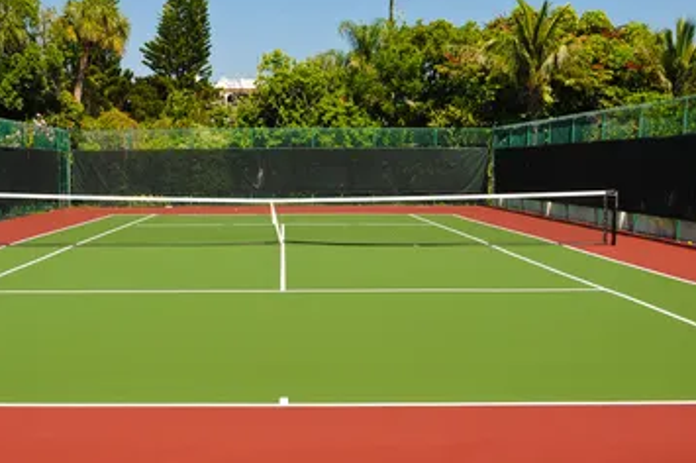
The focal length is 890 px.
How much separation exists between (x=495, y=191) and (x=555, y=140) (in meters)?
6.05

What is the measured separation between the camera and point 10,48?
1757 inches

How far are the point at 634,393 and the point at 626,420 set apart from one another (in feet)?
2.54

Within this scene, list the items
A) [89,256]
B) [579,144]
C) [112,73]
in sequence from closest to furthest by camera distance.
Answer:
1. [89,256]
2. [579,144]
3. [112,73]

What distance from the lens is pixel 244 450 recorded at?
5.45m

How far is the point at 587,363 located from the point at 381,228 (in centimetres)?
1547

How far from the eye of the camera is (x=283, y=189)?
32.4m

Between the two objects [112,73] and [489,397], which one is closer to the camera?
[489,397]

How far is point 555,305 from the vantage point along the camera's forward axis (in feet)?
36.0

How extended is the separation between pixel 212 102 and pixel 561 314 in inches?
2690

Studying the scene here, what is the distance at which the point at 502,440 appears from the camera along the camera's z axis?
226 inches

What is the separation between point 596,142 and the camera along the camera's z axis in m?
22.5

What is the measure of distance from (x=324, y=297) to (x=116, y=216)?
18585 millimetres

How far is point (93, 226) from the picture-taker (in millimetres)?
23828

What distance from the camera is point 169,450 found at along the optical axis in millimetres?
5416

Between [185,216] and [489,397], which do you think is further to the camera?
[185,216]

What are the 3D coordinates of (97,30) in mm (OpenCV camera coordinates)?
(-15738, -12604, 55192)

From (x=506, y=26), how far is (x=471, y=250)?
33.2 m

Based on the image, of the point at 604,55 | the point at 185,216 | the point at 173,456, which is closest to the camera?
the point at 173,456

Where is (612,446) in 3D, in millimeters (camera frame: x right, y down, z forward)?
(1656, 1350, 5668)

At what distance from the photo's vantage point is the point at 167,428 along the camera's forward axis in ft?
19.2

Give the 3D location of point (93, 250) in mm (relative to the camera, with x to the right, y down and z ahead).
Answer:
(-5025, 363, 17197)

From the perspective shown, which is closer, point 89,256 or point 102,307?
point 102,307
